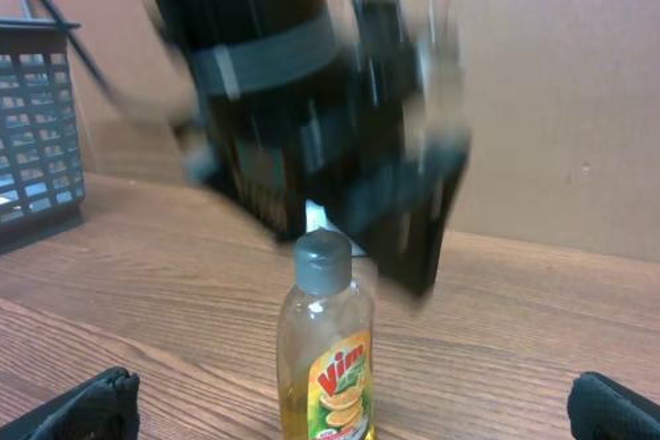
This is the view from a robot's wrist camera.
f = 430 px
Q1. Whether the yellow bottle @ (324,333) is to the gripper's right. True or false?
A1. False.

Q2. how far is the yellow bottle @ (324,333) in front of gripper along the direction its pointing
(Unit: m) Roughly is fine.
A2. 0.11

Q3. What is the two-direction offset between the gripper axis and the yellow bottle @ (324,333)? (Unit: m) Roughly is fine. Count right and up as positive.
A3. (-0.02, -0.07)

